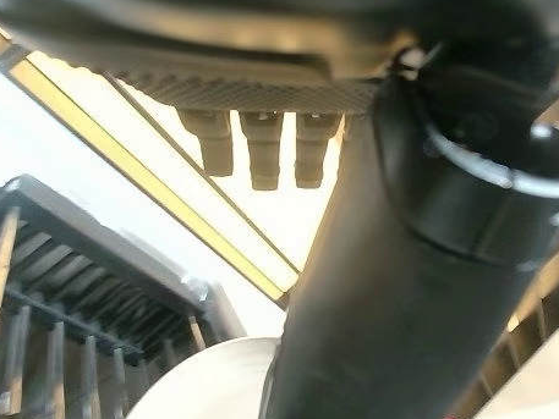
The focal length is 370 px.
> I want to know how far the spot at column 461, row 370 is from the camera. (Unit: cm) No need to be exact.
Looks like 6 centimetres.
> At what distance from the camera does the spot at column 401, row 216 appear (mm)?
Depth: 54 millimetres.
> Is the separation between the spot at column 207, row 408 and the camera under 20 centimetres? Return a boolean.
false
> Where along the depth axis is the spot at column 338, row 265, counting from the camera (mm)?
Around 65 millimetres.
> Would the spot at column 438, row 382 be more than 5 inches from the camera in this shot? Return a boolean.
false
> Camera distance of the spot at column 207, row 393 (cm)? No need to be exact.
30 centimetres, roughly.
